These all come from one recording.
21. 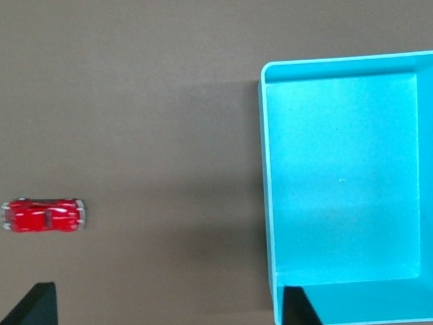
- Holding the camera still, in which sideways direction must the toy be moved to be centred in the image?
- right
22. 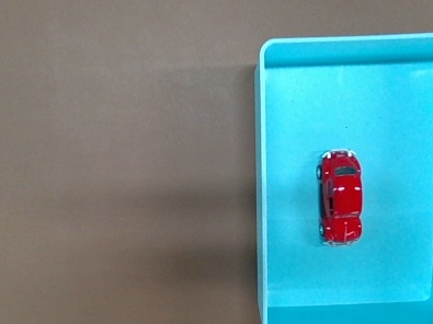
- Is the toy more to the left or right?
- right
